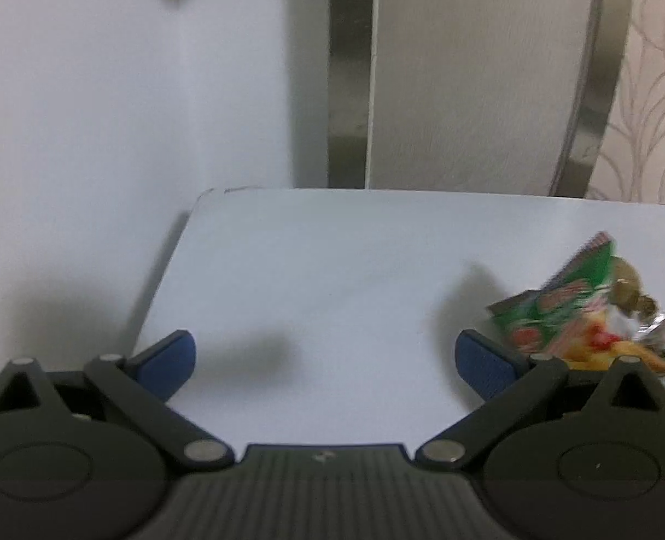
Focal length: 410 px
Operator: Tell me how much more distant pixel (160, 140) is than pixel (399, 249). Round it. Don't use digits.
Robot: Three inches.
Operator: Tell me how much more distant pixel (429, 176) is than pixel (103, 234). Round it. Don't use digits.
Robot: Seven inches.
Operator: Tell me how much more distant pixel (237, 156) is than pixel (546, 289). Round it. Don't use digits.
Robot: Thirteen inches.
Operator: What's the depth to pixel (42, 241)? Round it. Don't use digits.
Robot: Ten inches.
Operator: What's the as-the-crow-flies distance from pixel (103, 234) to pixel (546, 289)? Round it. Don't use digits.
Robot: Fifteen inches.
